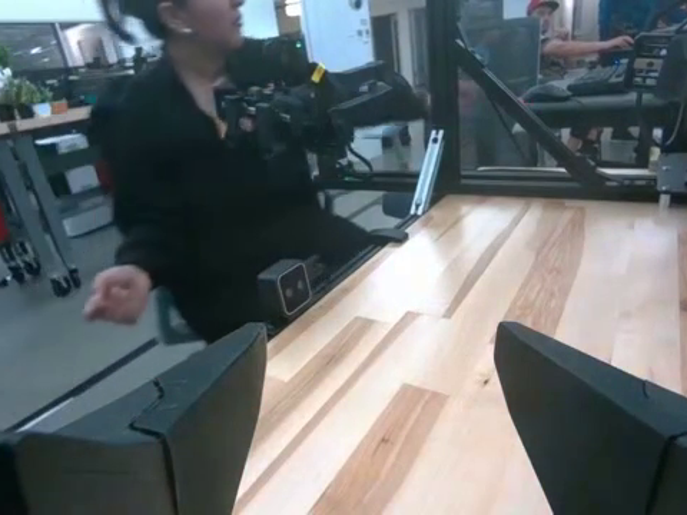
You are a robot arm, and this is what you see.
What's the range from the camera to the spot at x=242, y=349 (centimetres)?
8.9 cm
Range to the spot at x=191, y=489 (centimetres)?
6.7 cm
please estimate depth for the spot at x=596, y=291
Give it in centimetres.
45.4 cm
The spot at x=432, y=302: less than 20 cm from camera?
no
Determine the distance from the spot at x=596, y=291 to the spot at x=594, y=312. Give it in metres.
0.042 m
